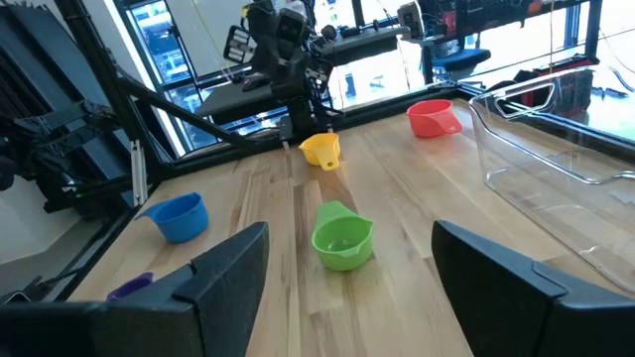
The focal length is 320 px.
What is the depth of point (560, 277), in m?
0.068
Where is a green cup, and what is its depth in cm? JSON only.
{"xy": [342, 232], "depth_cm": 37.8}
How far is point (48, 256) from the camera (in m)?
2.673
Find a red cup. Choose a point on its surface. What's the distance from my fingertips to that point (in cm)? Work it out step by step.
Where the fingertips would meet: at (355, 234), depth ≈ 10.9 cm
Red cup: at (435, 123), depth ≈ 57.4 cm
Forward = object depth - fingertip depth = 57.4 - 10.9 = 46.5 cm
Right of the fingertips ≈ 18.8 cm
Down from the fingertips ≈ -11.9 cm
Total distance = √(forward² + right² + down²) = √(46.5² + 18.8² + (-11.9)²) = 51.5 cm
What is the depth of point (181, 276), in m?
0.067
